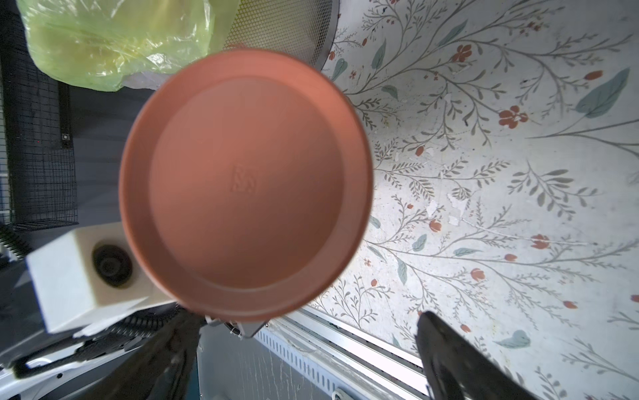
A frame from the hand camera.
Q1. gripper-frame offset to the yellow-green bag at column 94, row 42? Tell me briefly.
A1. Roughly 173 mm left, 111 mm up and 145 mm forward.

